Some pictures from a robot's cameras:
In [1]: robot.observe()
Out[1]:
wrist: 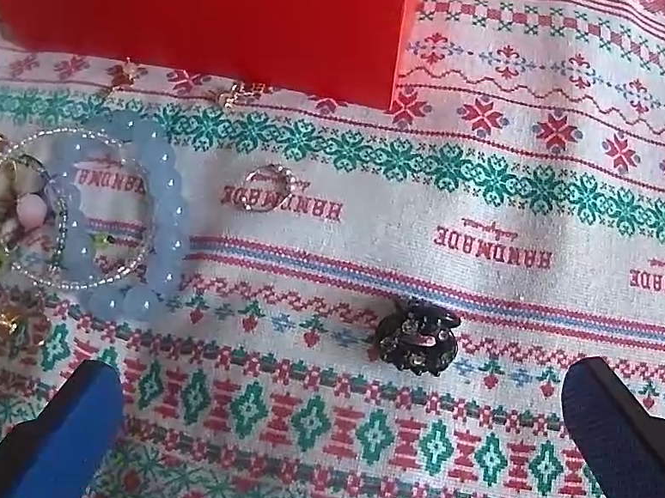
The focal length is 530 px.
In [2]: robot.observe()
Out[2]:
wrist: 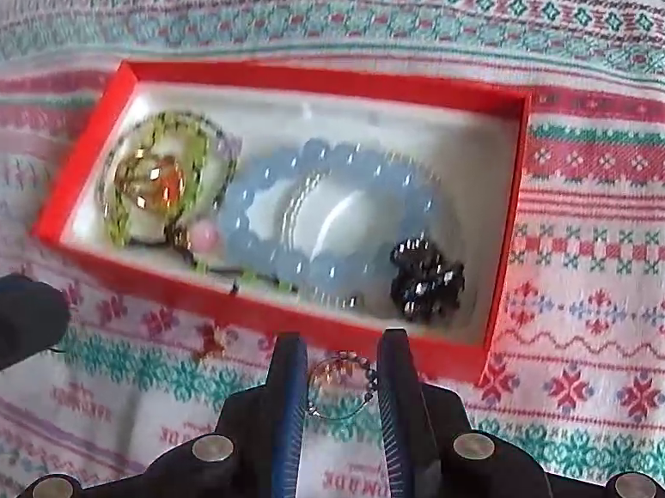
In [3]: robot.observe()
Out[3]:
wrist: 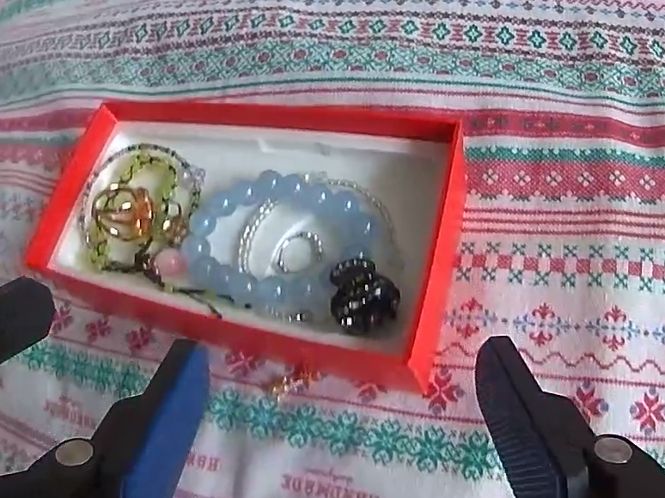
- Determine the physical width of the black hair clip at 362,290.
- ~2.6 cm
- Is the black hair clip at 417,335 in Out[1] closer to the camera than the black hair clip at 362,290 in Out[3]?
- Yep
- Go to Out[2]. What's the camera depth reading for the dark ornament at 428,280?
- ~15.7 cm
